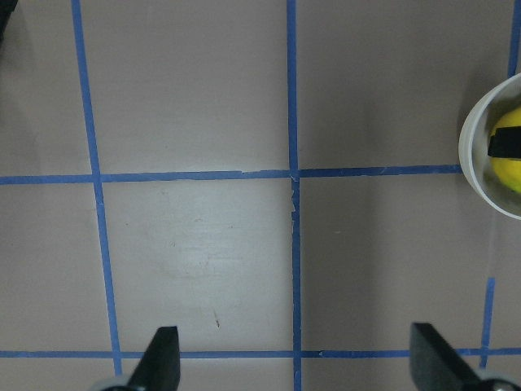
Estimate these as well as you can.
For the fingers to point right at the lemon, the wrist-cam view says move up.
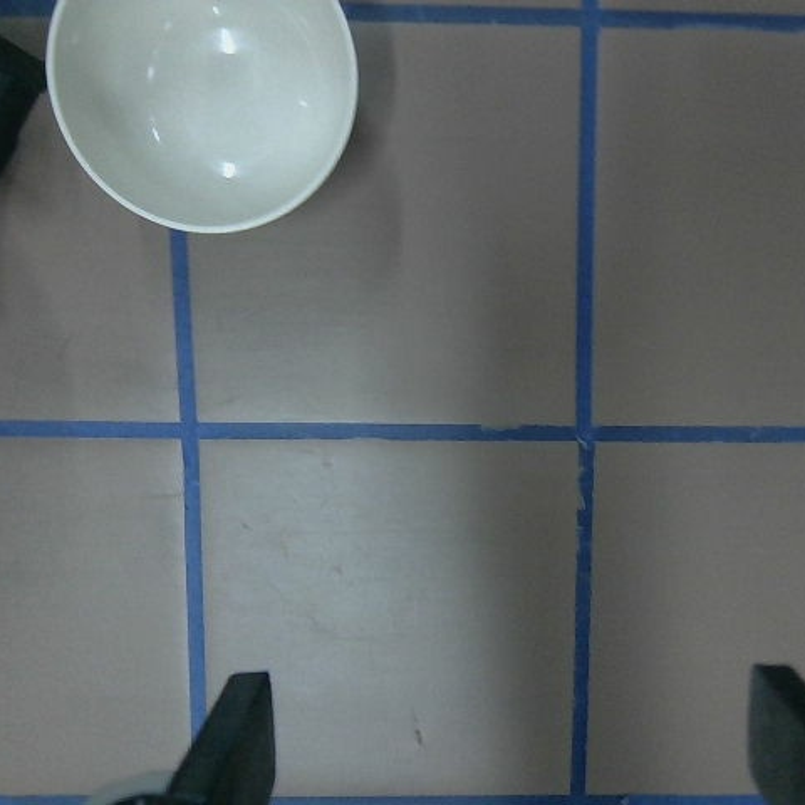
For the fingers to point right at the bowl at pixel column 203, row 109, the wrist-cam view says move up.
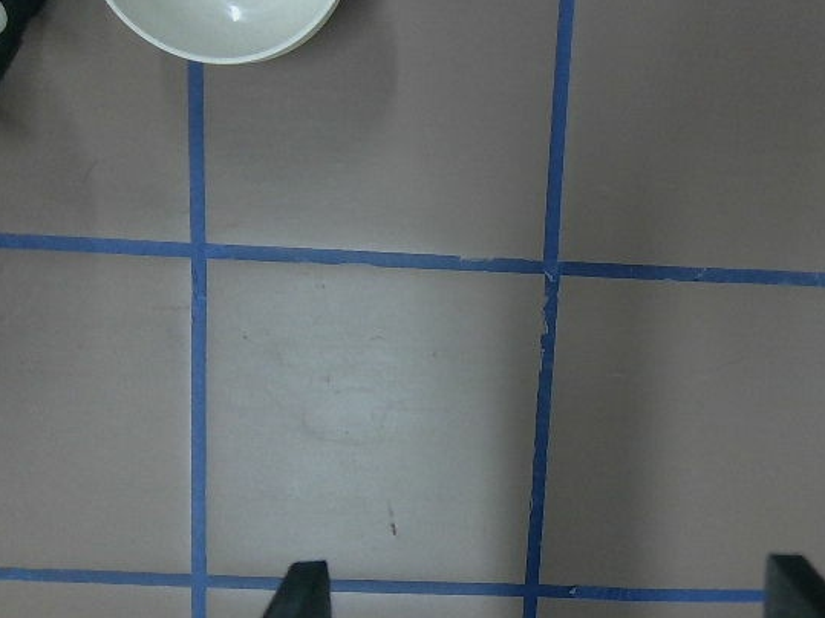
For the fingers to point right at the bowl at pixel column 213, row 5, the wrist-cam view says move up.
